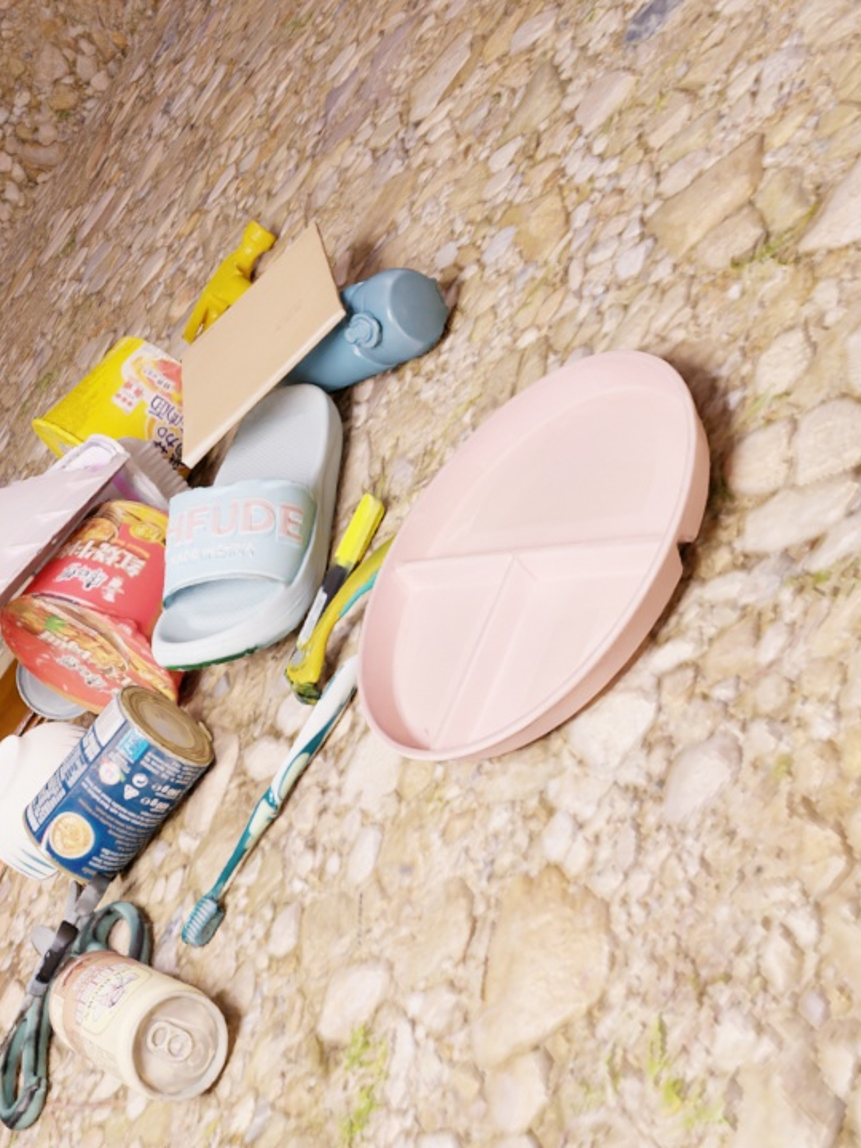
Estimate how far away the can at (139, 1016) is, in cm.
77.6
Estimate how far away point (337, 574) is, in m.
0.889
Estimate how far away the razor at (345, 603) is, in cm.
84.5
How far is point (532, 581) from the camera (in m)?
0.707
